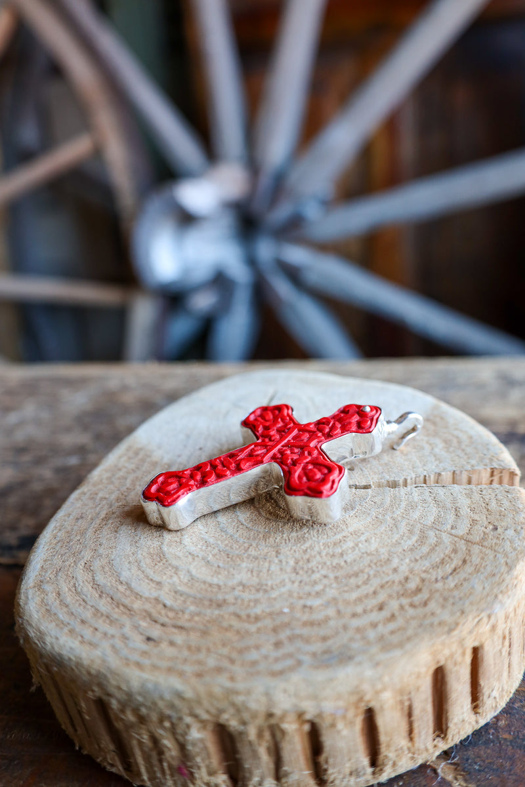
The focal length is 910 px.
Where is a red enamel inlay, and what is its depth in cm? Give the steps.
Location: (277, 449)
Edges: (142, 492), (376, 423)
Size in the image = sqrt((376 - 142)**2 + (492 - 423)**2) = 244 px
Physical size ~ 3.9 cm
Distance = focal length * physical size / size in the image = 910 * 3.9 / 244 = 14.5 cm
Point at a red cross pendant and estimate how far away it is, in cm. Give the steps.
Location: (277, 465)
Edges: (143, 506), (422, 418)
Size in the image = sqrt((422 - 143)**2 + (506 - 418)**2) = 293 px
Physical size ~ 4.6 cm
Distance = focal length * physical size / size in the image = 910 * 4.6 / 293 = 14.3 cm
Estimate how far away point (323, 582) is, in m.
0.126
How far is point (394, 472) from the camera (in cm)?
14.8
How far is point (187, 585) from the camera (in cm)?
12.8
